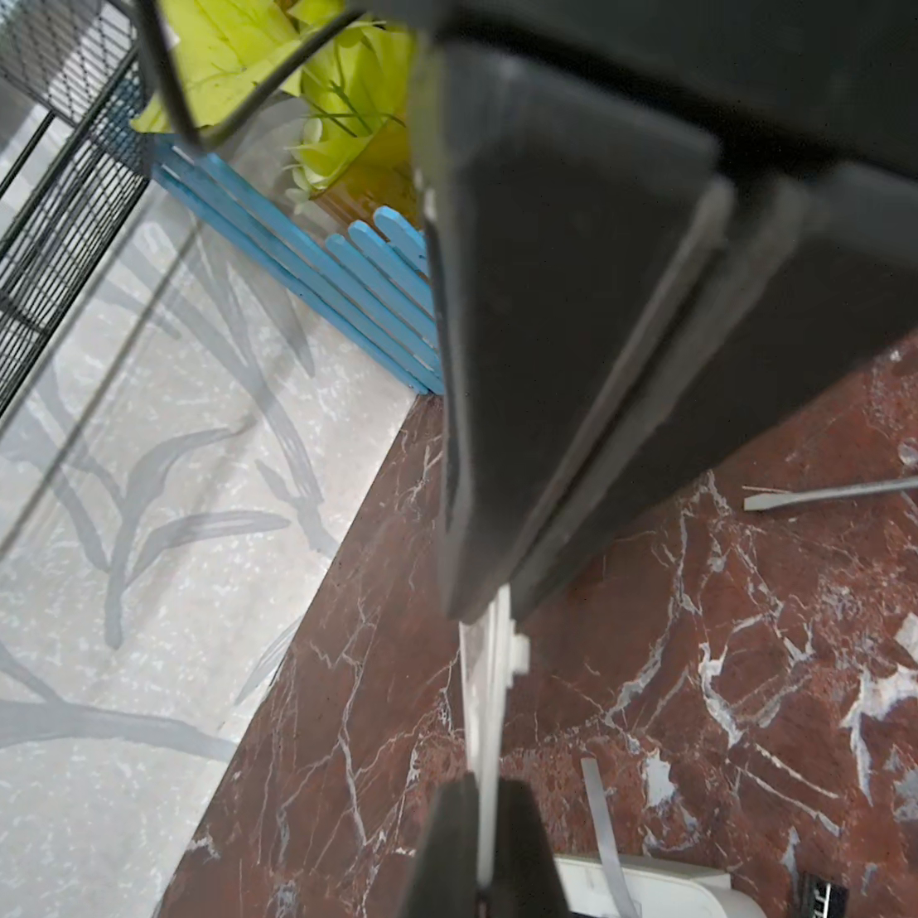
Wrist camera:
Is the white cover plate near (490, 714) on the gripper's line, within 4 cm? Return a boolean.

true

